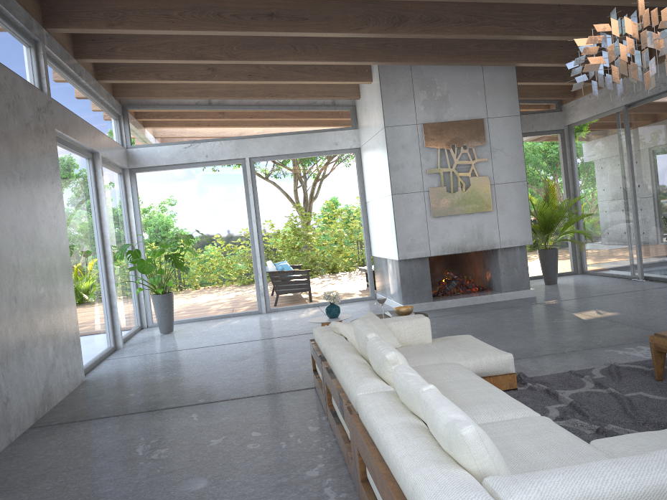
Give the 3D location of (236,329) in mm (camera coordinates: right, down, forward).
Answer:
(-1418, 1167, 9361)

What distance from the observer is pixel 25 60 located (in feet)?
20.7

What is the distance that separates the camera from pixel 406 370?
9.55ft

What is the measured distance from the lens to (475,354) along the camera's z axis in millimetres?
4652

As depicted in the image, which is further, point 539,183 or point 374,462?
point 539,183

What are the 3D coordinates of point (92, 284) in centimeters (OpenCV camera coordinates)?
(-302, 43, 803)

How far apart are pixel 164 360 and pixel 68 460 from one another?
3.29m

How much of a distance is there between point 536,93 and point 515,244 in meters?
3.20

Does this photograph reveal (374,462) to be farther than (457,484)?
Yes

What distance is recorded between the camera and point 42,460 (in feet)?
14.0

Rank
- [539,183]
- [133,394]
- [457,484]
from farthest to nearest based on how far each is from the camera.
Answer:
[539,183] → [133,394] → [457,484]

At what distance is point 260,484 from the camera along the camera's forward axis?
343cm

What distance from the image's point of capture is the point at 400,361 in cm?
323

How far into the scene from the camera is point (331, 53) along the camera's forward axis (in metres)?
8.31

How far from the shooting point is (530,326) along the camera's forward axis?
7097mm

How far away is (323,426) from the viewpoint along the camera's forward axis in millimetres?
4315

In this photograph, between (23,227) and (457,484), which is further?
(23,227)

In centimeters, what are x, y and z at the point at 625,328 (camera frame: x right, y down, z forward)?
(295, 80, 637)

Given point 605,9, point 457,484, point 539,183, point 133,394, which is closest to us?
point 457,484

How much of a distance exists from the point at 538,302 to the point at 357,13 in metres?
4.55

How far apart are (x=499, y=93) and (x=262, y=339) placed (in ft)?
16.1

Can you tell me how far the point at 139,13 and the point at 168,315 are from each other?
179 inches

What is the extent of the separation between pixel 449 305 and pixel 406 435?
22.9 ft
